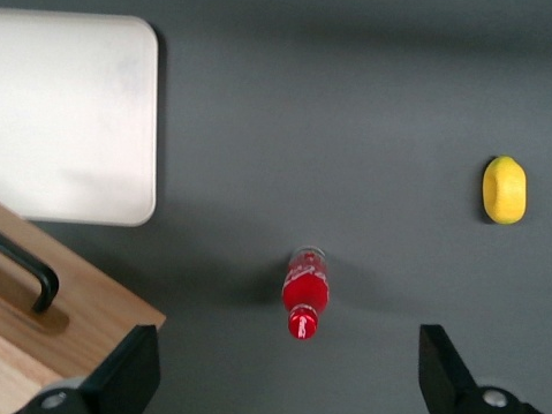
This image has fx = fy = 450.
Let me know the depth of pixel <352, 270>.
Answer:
About 61.4 centimetres.
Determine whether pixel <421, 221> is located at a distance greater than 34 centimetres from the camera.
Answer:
Yes.
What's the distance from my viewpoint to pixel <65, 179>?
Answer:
About 62.5 centimetres.
